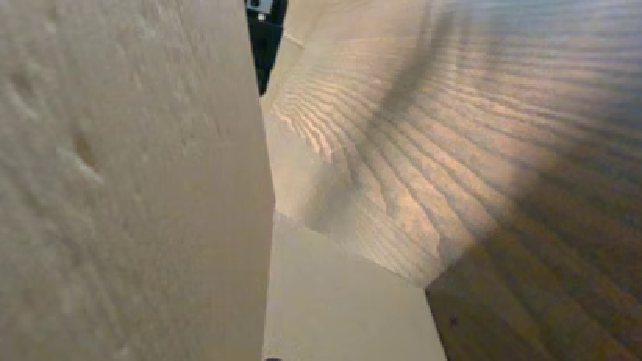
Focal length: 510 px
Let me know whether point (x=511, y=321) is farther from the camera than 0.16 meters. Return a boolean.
true
